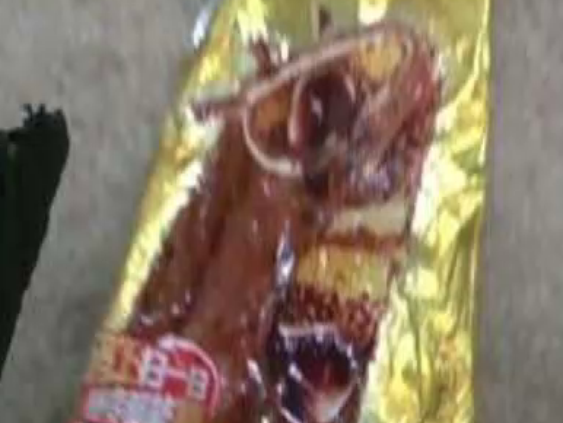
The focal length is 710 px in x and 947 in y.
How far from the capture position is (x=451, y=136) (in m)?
0.162

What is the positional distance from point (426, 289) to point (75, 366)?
7.3 centimetres

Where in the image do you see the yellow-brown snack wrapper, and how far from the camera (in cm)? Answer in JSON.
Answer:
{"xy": [315, 225], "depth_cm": 15.4}

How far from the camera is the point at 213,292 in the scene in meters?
0.146

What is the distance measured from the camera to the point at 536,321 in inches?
6.44

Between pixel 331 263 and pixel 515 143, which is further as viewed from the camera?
pixel 515 143

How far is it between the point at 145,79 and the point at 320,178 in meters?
0.049

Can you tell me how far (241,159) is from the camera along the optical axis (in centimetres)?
15.7

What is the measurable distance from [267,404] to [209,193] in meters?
0.036

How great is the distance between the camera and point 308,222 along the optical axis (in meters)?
0.154

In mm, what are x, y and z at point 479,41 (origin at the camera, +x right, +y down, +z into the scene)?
(49, -32, 172)

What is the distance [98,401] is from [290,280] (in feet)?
0.137

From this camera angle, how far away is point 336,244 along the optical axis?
0.500 feet

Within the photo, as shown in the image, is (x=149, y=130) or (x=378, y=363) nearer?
(x=378, y=363)

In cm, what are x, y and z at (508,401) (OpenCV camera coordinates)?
(5.0, 3.1, 15.6)

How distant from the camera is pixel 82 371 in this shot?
14.7 cm

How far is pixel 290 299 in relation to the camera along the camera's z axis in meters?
0.147
